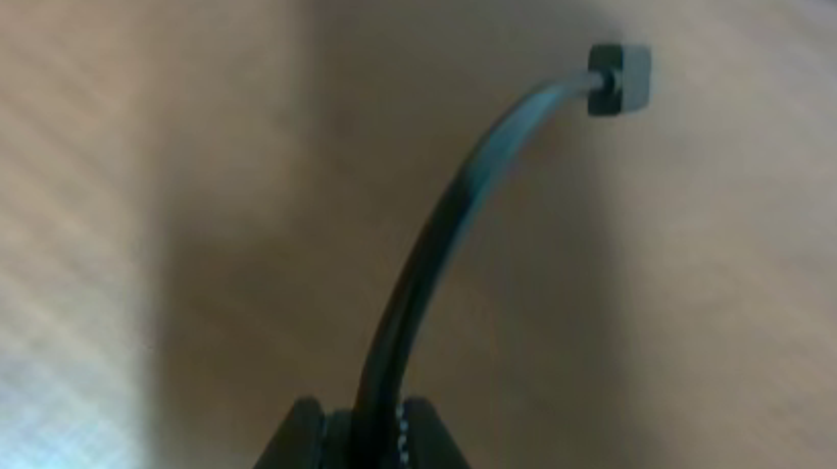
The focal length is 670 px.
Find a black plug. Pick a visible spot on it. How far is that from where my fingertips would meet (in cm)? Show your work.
Where the fingertips would meet: pixel (357, 436), depth ≈ 9.5 cm
Black plug: pixel (619, 60), depth ≈ 19.2 cm
Ahead = object depth - fingertip depth = 19.2 - 9.5 = 9.7 cm
Right of the fingertips ≈ 7.5 cm
Down from the fingertips ≈ -7.5 cm
Straight-line distance = sqrt(ahead^2 + right^2 + down^2) = sqrt(9.7^2 + 7.5^2 + (-7.5)^2) = 14.4 cm
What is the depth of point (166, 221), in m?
0.154
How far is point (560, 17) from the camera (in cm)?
19.2
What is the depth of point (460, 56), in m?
0.181
